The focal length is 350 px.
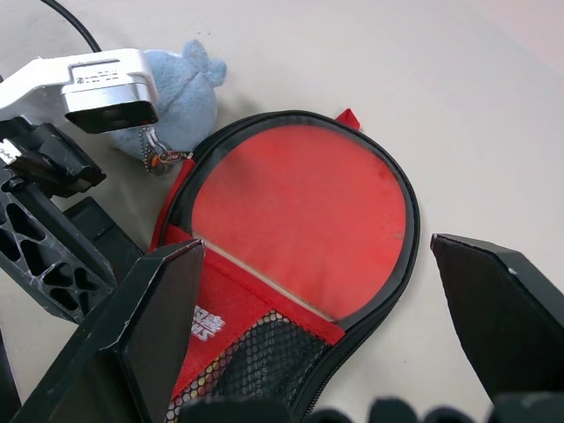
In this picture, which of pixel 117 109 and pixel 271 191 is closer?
pixel 117 109

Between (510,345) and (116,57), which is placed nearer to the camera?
(510,345)

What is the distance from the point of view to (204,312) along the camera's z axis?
0.640 feet

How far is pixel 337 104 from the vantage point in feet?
1.01

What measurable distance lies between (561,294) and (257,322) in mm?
155

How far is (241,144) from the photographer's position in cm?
25.3

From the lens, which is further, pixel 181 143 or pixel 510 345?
pixel 181 143

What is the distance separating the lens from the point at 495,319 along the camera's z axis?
73mm

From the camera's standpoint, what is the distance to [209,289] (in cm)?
20.1

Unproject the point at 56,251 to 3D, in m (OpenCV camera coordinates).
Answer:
(-0.083, 0.015, 0.130)

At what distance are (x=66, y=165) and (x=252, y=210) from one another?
0.12 metres

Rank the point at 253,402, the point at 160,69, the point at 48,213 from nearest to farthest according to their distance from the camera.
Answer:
the point at 253,402 → the point at 48,213 → the point at 160,69

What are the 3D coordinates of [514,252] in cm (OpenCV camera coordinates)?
(5.5, 0.9, 8.0)

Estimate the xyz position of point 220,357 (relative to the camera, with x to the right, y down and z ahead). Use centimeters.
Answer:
(-3.0, 7.8, 18.5)

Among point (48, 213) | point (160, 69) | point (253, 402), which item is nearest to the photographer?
point (253, 402)

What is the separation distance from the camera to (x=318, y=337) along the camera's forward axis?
202mm

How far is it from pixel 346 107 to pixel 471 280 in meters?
0.25

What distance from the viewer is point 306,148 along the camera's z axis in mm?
265

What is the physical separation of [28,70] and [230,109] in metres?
0.16

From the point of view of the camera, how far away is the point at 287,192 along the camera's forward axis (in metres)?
0.25

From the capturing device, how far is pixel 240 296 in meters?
0.20

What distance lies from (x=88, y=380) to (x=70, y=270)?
0.09m

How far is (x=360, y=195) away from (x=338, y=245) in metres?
0.04
